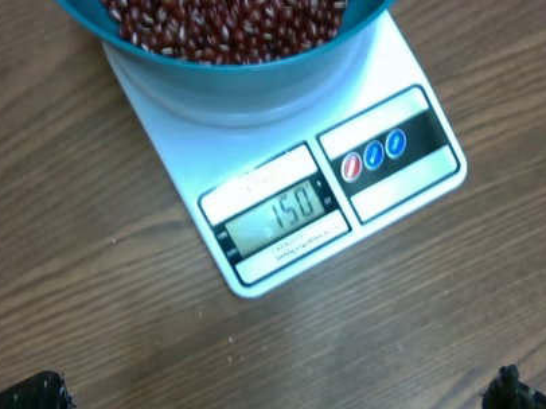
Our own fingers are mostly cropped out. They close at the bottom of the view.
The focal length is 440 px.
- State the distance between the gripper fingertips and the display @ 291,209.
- 0.151 m
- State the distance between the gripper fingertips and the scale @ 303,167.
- 0.161 m
